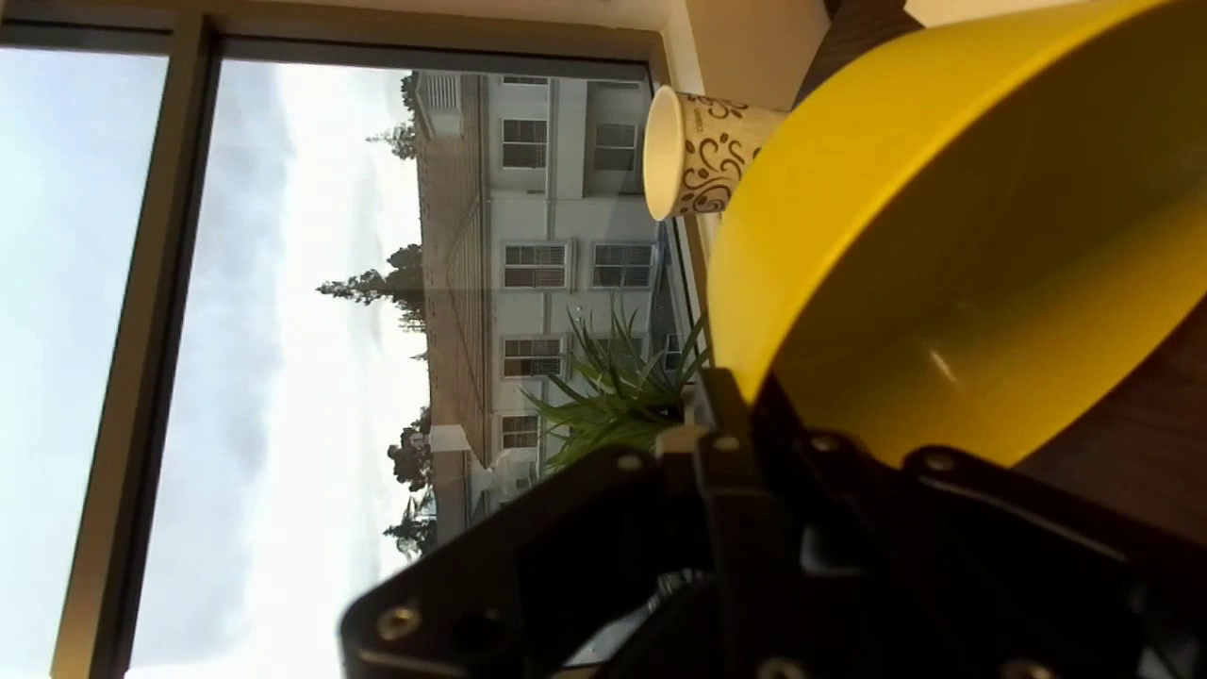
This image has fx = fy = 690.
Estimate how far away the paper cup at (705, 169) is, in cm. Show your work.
Actual span ≈ 7.4 cm
Opposite edges: (696, 213), (721, 99)
Span in the image = √((721 - 696)² + (213 - 99)²) = 117 px
Depth = focal length × actual span / span in the image = 690 × 7.4 / 117 = 43.6 cm
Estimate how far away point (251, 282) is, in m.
1.286
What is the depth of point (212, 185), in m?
1.315
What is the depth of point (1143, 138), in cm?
19.1
